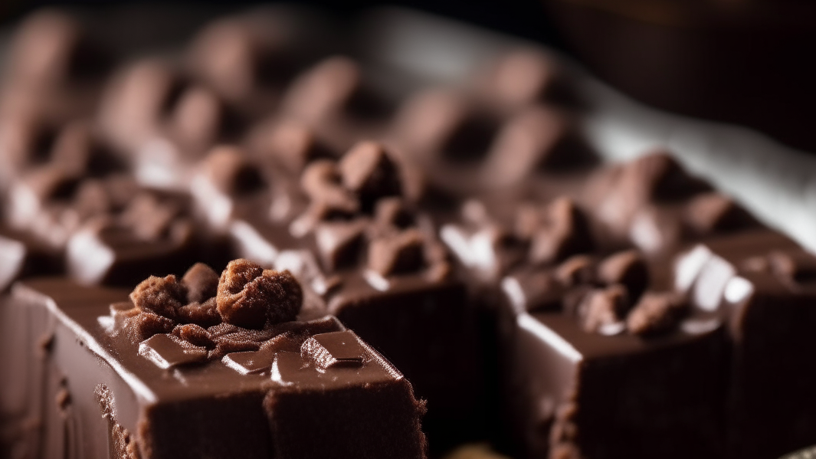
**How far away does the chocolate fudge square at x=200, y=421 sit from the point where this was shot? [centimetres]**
Roughly 19.1cm from the viewpoint.

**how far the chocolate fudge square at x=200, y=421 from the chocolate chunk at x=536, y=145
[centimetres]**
Somewhere around 10.0cm.

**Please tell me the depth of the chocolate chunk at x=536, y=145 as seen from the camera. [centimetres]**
Close to 27.5cm.

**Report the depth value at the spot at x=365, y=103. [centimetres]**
Looks like 29.7cm.

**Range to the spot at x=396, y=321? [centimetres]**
I'd say 22.6cm.

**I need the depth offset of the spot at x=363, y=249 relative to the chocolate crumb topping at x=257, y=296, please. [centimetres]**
The spot at x=363, y=249 is 3.1cm farther back.

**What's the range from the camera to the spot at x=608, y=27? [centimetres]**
32.6cm from the camera.

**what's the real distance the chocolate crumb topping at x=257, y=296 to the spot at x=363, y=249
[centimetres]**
About 3.3cm.

